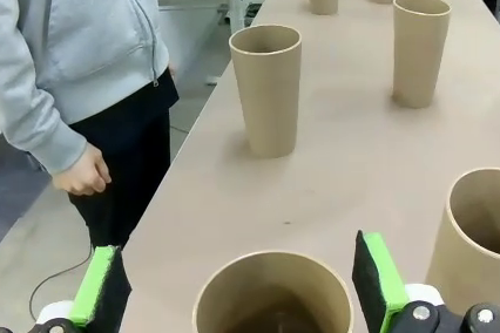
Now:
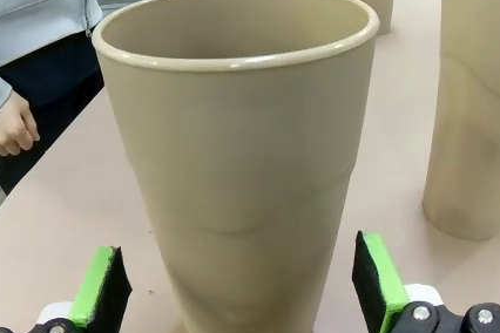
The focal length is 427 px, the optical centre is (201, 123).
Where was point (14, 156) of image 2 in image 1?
[89, 196]
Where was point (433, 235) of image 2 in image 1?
out of view
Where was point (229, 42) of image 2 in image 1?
[271, 279]
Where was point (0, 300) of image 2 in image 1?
out of view
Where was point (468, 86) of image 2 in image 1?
[447, 286]
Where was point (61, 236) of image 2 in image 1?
[144, 326]
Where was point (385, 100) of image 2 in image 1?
[412, 202]
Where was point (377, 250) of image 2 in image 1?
on the gripper
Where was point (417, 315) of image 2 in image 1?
on the gripper
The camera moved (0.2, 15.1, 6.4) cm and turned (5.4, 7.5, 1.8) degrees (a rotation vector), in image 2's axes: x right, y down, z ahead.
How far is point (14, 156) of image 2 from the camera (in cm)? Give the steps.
Same point in image 1: (89, 196)
Lens distortion: too large to triangulate
Depth ≈ 62.3 cm
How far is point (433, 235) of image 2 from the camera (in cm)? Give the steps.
Same point in image 1: out of view, so can't triangulate
Depth ≈ 24.3 cm
